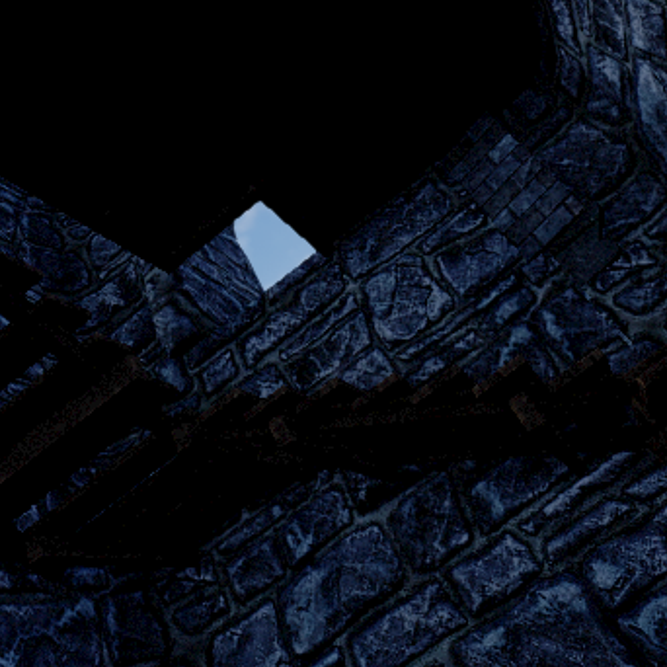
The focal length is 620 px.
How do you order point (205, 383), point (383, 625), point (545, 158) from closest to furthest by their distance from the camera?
point (383, 625) < point (545, 158) < point (205, 383)

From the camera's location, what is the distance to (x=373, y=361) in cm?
581

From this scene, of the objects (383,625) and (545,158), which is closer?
(383,625)

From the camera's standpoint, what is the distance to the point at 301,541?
5.61 metres

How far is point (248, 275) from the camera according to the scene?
362 inches

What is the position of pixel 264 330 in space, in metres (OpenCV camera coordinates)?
(-0.69, -0.07, 6.52)

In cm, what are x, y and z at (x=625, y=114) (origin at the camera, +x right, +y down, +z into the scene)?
(248, -187, 498)

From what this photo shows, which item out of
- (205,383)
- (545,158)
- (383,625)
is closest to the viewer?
(383,625)

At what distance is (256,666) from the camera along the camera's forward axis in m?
5.46

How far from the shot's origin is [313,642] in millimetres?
5297

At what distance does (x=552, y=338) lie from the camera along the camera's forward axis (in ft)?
16.7

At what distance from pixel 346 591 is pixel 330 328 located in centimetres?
229

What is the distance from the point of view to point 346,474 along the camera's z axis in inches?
220

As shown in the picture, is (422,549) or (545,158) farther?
(545,158)

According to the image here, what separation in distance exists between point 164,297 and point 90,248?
201cm

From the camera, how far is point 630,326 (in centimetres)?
483

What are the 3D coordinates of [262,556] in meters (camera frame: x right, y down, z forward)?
(-0.60, 1.90, 5.74)

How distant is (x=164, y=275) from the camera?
7.09 meters

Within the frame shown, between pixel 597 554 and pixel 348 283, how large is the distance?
3.18 m

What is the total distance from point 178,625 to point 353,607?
1680 millimetres

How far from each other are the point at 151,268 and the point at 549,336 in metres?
4.47

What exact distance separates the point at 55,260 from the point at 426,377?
5.30m
